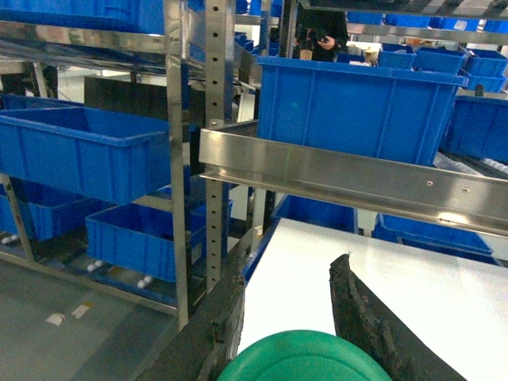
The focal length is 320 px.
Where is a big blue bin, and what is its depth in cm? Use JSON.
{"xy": [359, 110], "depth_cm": 55.5}
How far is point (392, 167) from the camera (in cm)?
55.2
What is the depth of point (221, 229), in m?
0.892
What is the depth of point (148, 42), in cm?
70.2
